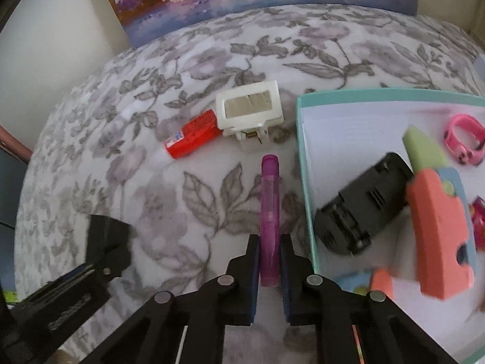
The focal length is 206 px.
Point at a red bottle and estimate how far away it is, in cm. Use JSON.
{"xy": [192, 135], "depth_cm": 15.9}
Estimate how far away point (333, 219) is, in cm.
10.9
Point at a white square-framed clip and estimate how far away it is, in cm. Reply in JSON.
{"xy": [249, 113], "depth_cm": 14.9}
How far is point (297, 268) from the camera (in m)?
0.086
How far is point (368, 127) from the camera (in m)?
0.148
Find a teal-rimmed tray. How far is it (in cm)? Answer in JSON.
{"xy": [302, 136], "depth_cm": 12.8}
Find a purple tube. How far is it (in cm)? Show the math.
Position in the image: (270, 215)
Edge pixels: (270, 154), (270, 287)
Size in pixels = 287 - 154 = 133 px
Actual size ≈ 8.3 cm
Distance from the camera = focal length · actual size / size in pixels = 206 · 8.3 / 133 = 12.9 cm
